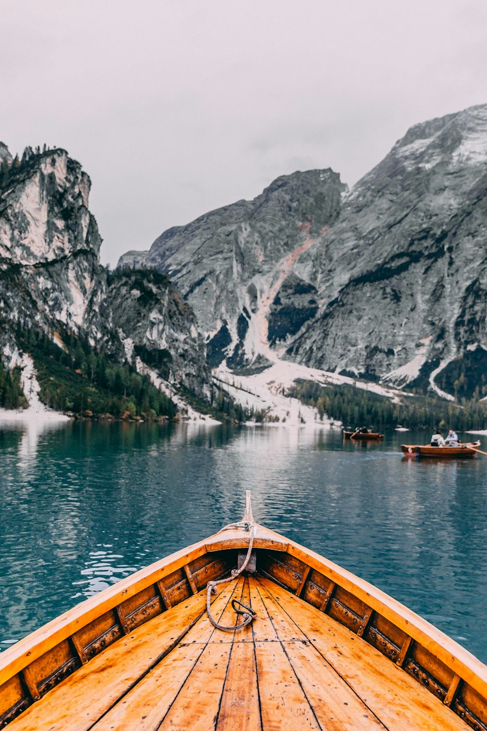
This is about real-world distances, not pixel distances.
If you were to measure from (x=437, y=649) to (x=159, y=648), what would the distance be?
4069mm

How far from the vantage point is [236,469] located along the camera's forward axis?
66.1 metres

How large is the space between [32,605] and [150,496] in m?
24.1

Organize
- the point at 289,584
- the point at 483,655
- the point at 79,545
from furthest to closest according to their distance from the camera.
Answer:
the point at 79,545
the point at 483,655
the point at 289,584

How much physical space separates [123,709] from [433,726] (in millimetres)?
3611

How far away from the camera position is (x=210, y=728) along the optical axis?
5.25 meters

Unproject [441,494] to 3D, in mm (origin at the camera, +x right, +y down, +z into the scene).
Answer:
(19007, 12675, 48120)

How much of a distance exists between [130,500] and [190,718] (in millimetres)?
35988

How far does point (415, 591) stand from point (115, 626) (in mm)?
16130

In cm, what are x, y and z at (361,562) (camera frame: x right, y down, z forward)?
(586, 994, 2473)

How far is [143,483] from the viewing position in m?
49.0

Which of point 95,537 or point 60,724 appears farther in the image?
point 95,537

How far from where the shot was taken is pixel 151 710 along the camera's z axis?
18.7ft

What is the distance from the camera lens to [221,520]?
109 ft

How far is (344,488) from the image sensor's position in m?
51.4

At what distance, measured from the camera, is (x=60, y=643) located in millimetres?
7258

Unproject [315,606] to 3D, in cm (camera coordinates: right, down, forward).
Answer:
(145, 489, 993)

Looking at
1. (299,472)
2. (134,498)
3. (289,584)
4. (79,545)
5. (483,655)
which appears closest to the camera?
(289,584)

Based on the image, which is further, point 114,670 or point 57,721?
point 114,670

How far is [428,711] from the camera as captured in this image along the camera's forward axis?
19.7ft

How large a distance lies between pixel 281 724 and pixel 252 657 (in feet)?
5.85

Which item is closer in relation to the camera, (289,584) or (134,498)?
(289,584)

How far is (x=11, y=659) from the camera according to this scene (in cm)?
610
